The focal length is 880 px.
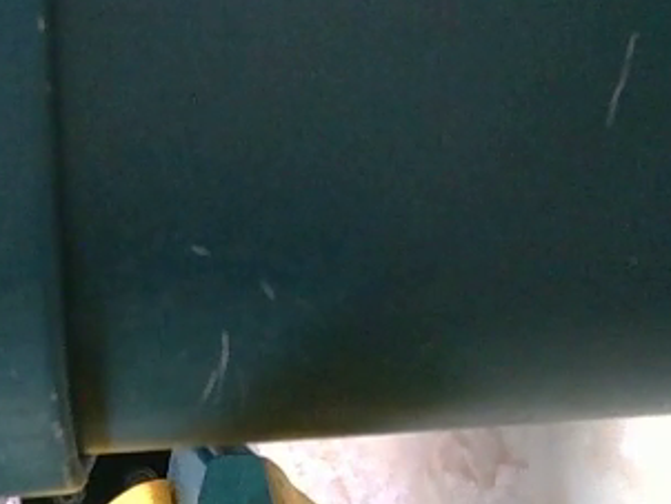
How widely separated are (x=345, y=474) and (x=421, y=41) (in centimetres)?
35.5

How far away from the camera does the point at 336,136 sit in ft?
0.199

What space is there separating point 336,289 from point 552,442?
0.134 metres

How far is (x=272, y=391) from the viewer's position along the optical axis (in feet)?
0.205

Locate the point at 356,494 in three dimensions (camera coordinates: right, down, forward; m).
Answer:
(0.009, 0.108, 0.387)

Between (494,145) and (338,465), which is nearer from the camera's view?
(494,145)

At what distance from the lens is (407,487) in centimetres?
30.0

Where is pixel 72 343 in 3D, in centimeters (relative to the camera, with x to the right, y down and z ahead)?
(-1.8, 0.6, 5.8)

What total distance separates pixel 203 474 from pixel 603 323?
6.7 cm

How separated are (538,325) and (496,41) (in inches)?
0.81

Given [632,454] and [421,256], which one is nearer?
[421,256]

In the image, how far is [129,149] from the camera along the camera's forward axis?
0.057 meters

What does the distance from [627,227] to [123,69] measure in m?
0.037

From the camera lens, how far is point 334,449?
0.409 m

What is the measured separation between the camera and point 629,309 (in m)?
0.064

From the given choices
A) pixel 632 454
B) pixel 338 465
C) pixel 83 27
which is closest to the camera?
pixel 83 27

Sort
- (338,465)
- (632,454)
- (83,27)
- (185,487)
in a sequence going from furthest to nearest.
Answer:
(338,465) → (632,454) → (185,487) → (83,27)

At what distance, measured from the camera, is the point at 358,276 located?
0.060 metres

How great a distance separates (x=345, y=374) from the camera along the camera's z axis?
63 millimetres

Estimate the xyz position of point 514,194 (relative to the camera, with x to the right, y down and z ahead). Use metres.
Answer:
(0.013, -0.004, 0.063)

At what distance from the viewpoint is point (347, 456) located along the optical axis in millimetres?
382

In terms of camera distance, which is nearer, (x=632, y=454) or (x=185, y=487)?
(x=185, y=487)
